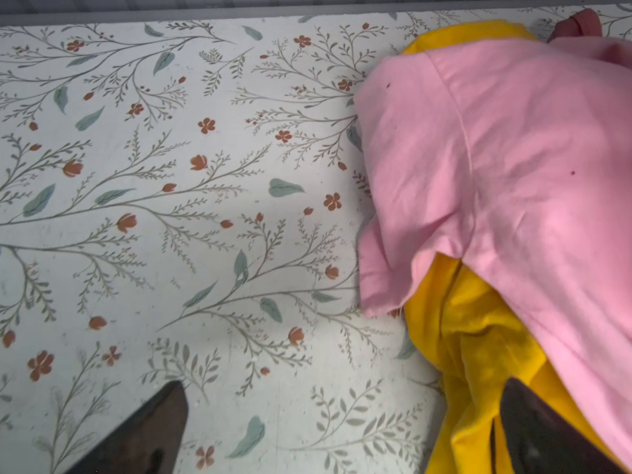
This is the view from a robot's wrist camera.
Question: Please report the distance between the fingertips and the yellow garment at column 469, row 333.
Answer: 12.4 centimetres

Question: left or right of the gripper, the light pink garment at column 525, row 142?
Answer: right

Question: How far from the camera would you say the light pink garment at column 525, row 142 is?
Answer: 17.4 centimetres

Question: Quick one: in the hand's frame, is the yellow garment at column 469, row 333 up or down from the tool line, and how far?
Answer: 5.6 centimetres down

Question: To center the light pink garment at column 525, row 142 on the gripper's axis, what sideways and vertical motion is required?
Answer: 10.3 centimetres to the right, 4.4 centimetres up

